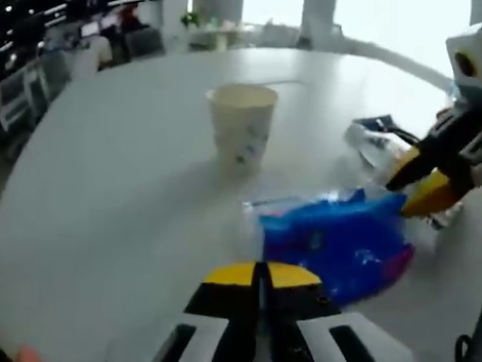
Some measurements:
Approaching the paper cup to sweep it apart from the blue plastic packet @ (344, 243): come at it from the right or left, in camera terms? right
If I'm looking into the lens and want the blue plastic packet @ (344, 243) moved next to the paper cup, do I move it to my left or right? right
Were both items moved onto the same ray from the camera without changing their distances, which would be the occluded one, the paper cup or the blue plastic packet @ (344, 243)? the paper cup
